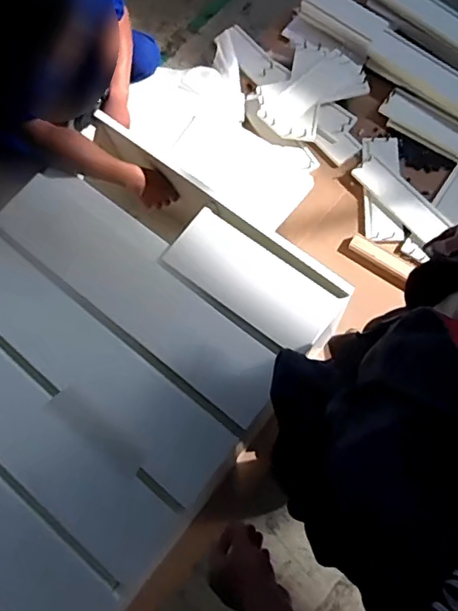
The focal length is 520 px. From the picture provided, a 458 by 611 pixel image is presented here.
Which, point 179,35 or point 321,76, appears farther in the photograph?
point 179,35

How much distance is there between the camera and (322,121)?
163.5 cm

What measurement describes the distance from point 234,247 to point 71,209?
0.357m

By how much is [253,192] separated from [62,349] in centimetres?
70.0

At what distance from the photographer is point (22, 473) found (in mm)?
1069

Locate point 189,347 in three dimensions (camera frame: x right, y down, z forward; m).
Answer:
(-0.079, 0.085, 1.089)

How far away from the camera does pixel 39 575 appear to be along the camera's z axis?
1168 millimetres

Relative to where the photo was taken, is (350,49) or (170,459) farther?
(350,49)

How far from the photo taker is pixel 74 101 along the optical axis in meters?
1.449

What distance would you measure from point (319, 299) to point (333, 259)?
1.596 feet

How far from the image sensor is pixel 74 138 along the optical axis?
1.209 m

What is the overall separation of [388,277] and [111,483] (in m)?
0.941

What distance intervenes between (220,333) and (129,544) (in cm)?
45.2

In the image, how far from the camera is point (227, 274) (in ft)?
3.724

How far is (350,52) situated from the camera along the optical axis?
1.656 metres

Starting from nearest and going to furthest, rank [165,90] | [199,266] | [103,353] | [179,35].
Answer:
[199,266], [103,353], [165,90], [179,35]

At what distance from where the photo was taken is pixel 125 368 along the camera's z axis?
4.222 feet

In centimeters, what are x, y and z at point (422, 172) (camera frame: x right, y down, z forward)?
(60.1, -41.4, 158.7)

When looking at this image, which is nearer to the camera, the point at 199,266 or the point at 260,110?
the point at 199,266

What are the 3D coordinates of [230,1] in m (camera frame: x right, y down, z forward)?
(0.007, -1.088, 1.820)

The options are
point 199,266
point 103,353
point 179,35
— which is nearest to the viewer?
point 199,266

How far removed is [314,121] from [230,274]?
75.4cm

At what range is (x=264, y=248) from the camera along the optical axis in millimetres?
1137
